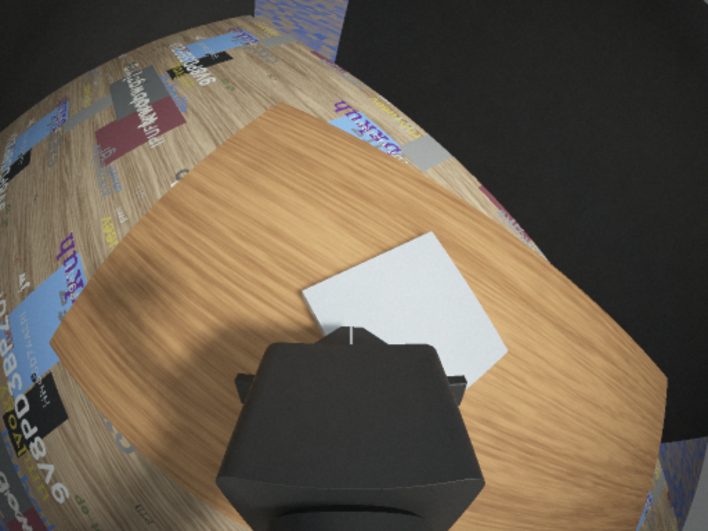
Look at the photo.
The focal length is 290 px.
Q: What's the depth of the tile @ (412, 306) in this frame?
A: 18.7 centimeters or so.
Q: Checking: how far is the point at (248, 51) from my camera right now?
A: Its depth is about 30.6 centimeters.
Q: Can you measure the point at (600, 241) to the tile @ (412, 306)?
A: Roughly 46.2 centimeters in a straight line.
